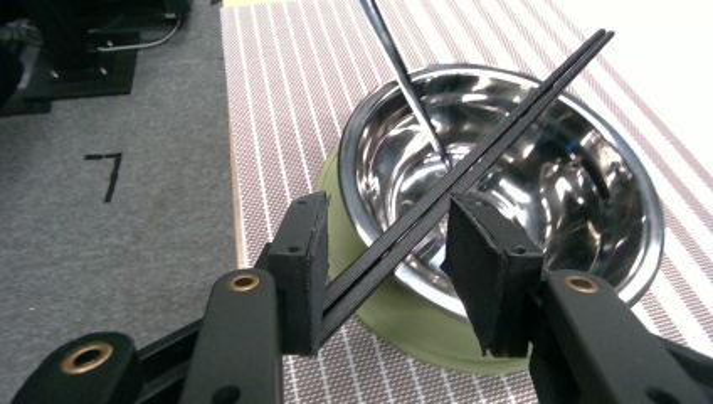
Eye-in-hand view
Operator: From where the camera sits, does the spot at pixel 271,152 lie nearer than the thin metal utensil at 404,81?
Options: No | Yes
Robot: No
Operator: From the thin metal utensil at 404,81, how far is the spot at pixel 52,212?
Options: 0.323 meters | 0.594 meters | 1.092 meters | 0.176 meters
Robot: 1.092 meters
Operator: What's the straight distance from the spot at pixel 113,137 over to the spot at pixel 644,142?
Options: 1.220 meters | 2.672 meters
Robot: 1.220 meters
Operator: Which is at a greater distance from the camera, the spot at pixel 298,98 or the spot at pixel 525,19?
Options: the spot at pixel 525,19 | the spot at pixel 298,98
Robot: the spot at pixel 525,19
